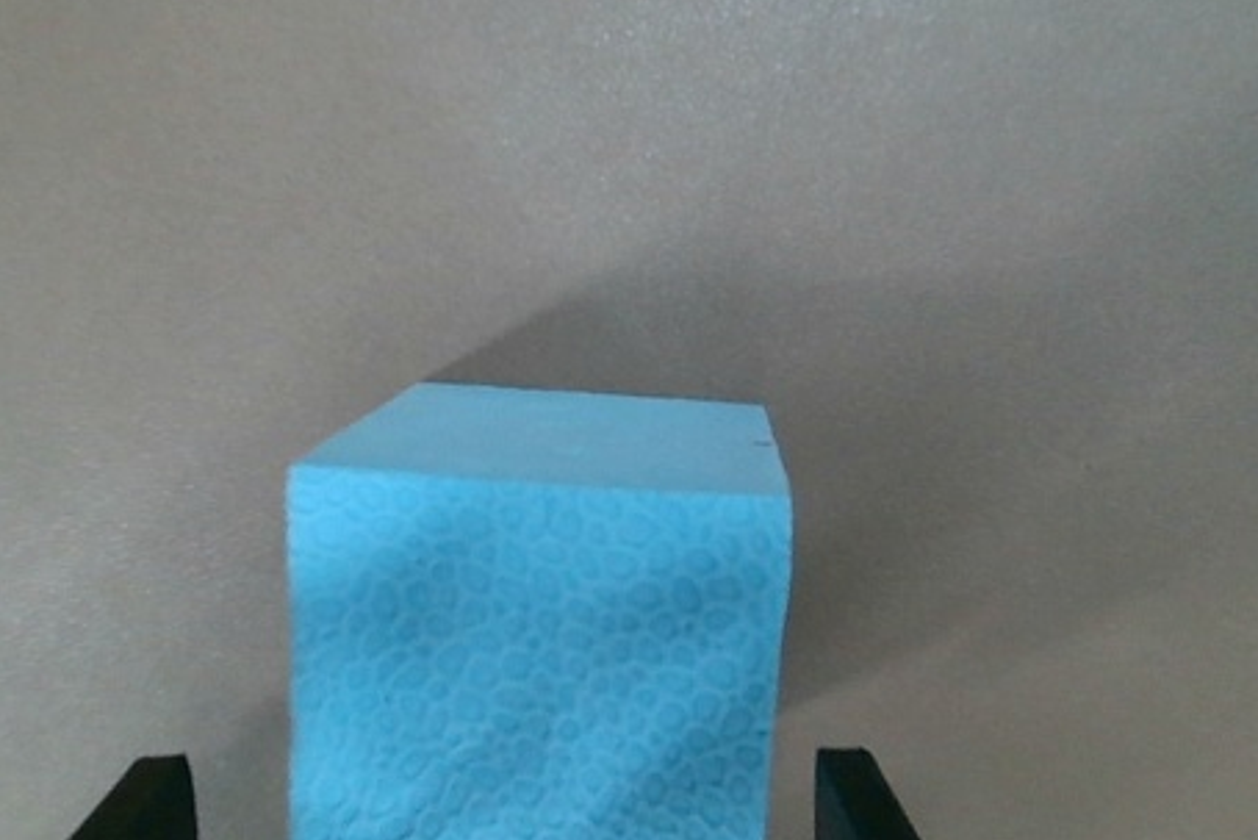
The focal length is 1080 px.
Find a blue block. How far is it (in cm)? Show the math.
Location: (536, 580)
Edge pixels: (294, 656), (775, 689)
Apparent size = √((775 − 294)² + (689 − 656)²) = 482 px
Physical size ≈ 5.5 cm
Depth = focal length × physical size ÷ apparent size = 1080 × 5.5 ÷ 482 = 12.3 cm
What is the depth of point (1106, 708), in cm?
17.9
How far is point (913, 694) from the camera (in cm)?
18.1
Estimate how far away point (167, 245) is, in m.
0.182
